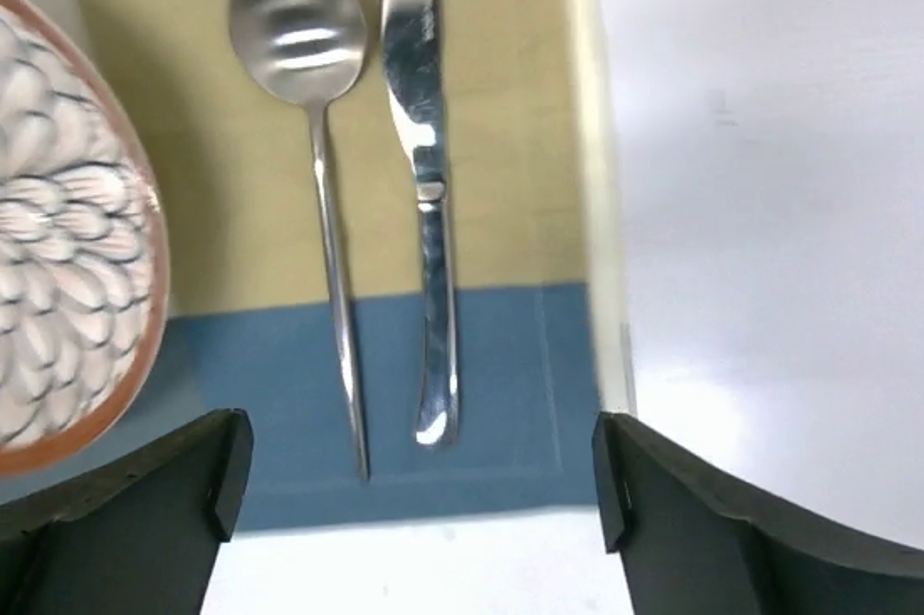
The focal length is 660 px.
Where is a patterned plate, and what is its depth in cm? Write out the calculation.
Location: (32, 251)
Endpoints: (30, 5), (30, 467)
Size in pixels = 467 - 5 = 462 px
Physical size ≈ 17.9 cm
Distance = focal length * physical size / size in pixels = 660 * 17.9 / 462 = 25.6 cm
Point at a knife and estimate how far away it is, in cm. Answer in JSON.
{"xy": [420, 41], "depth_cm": 24.1}
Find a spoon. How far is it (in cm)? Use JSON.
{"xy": [298, 24], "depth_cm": 23.8}
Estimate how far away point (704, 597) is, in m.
0.093
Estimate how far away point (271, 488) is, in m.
0.310
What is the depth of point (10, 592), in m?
0.074
